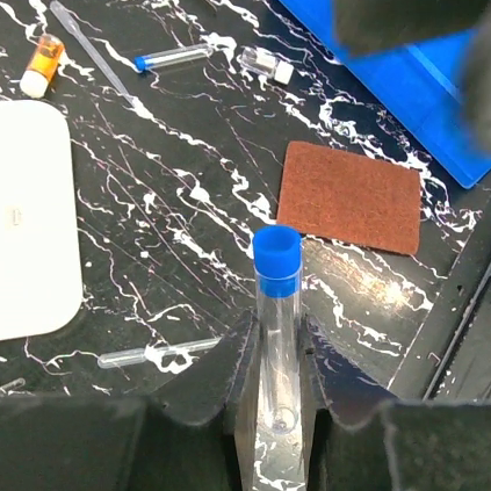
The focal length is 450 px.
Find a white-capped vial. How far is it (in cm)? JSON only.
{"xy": [258, 60], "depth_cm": 48.5}
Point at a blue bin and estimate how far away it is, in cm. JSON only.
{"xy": [411, 78], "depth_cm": 46.5}
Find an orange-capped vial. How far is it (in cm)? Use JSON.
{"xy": [36, 78], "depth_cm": 42.4}
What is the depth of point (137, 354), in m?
0.382
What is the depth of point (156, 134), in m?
0.453
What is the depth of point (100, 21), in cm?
47.9
